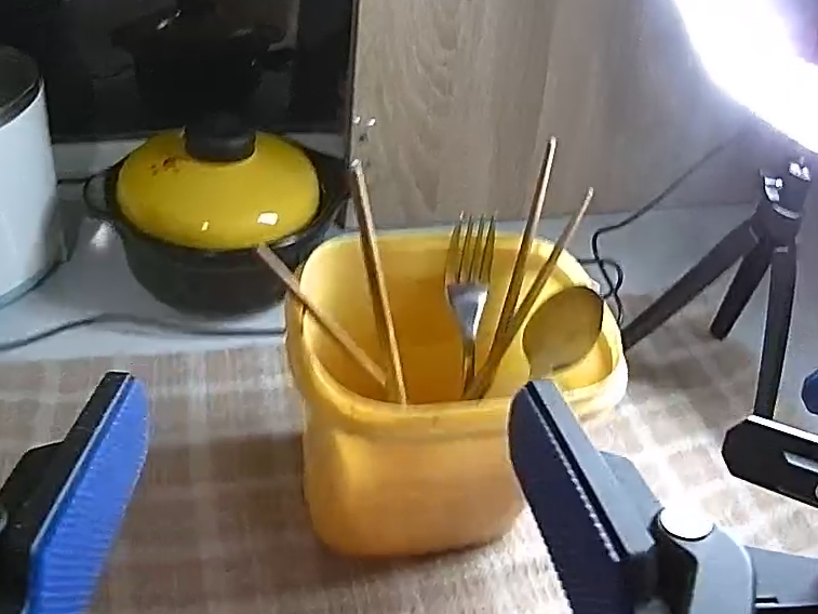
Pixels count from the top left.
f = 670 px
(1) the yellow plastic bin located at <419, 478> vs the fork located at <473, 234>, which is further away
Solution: fork
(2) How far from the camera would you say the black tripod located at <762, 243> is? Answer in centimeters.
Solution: 35
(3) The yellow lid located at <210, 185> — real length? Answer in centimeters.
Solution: 14
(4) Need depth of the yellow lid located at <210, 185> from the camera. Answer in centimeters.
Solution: 43
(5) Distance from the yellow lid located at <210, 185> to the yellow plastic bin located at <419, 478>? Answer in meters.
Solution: 0.24
